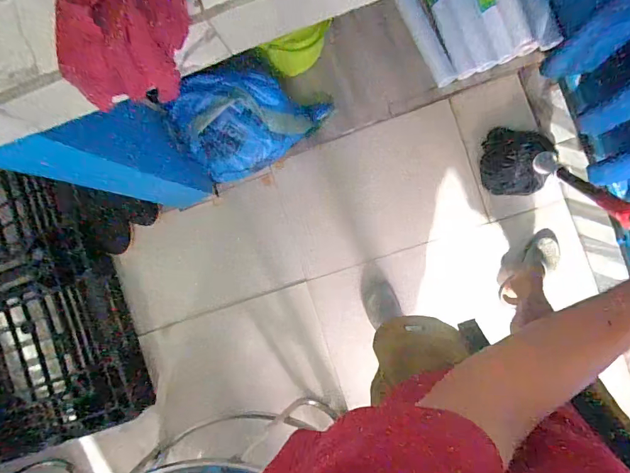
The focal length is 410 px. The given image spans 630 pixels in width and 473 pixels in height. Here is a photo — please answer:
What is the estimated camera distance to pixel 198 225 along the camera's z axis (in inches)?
53.63

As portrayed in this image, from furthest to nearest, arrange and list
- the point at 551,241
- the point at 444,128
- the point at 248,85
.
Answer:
1. the point at 444,128
2. the point at 551,241
3. the point at 248,85

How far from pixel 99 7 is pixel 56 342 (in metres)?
1.102

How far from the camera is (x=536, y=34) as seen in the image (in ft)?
3.877

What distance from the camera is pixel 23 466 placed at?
121.9cm

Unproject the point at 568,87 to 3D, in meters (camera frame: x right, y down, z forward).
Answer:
(0.743, -0.436, 1.183)

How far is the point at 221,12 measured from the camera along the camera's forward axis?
0.491 meters

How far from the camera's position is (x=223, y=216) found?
4.499ft

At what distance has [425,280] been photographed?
1238 mm

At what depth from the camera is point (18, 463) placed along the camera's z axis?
3.979ft

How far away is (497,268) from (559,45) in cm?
66.5

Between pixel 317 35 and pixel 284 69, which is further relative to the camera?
pixel 284 69

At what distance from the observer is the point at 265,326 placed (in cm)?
129.6

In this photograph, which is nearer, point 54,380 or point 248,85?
point 248,85

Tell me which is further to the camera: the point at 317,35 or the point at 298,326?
the point at 298,326

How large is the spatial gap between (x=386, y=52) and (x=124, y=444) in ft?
4.846

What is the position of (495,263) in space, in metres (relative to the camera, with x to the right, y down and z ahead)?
(0.555, 0.084, 1.232)

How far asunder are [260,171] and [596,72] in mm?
943

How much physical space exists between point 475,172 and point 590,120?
33.4 centimetres

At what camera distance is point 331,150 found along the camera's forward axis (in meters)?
1.332

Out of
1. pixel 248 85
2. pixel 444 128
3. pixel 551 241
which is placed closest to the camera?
pixel 248 85

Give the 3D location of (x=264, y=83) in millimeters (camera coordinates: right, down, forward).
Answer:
(-132, -398, 1077)

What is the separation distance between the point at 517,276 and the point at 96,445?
137.5cm
